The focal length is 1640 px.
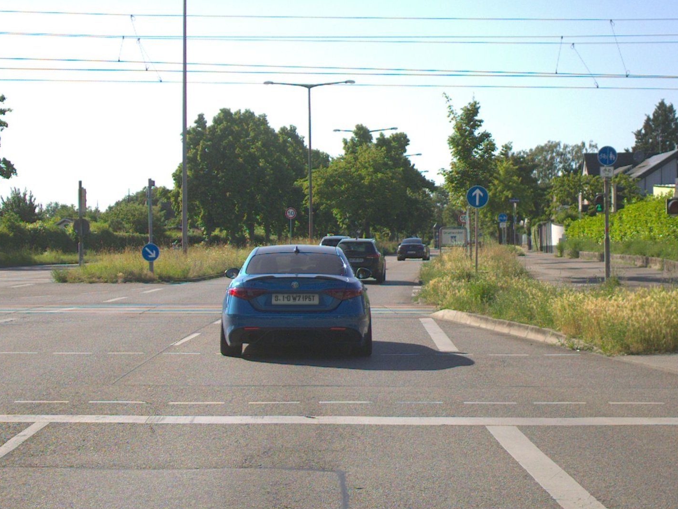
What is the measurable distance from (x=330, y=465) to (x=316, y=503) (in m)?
1.78

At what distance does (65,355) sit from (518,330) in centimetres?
871

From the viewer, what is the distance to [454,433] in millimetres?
12830

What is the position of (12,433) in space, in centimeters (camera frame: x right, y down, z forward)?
(-244, 132, 1219)

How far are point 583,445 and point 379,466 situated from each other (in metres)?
2.01

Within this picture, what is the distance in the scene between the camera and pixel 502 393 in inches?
619

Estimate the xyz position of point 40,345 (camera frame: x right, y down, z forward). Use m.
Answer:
(-3.94, 1.19, 21.56)

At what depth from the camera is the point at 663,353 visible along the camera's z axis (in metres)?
21.0

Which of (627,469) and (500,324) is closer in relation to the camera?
(627,469)

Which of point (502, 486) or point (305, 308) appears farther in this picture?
point (305, 308)

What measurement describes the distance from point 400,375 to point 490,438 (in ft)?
16.9

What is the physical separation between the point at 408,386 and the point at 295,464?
5437 millimetres

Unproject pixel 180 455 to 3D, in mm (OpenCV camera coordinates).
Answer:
(-1087, 1364, 11201)

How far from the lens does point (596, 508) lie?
922 centimetres

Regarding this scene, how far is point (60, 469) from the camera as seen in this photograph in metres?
10.4

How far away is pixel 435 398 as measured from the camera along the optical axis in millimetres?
15176

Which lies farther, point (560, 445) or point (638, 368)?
point (638, 368)

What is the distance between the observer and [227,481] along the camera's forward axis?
991cm

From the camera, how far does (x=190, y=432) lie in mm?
12542

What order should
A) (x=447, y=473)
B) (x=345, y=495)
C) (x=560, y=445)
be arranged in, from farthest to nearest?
(x=560, y=445) → (x=447, y=473) → (x=345, y=495)

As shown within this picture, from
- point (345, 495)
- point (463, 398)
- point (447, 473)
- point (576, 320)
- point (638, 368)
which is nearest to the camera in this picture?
point (345, 495)

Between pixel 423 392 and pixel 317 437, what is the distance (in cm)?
353

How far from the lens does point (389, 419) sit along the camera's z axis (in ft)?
44.5
